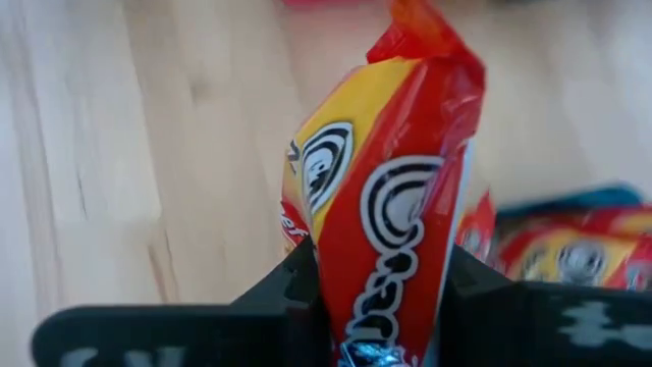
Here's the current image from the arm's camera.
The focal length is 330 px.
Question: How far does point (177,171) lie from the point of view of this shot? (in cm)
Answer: 29.2

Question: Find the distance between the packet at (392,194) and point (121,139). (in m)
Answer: 0.310

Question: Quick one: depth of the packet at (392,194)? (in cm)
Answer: 6.1

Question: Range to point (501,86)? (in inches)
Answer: 11.9

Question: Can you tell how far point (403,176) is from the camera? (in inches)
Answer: 2.4

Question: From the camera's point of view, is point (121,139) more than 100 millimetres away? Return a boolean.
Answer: True

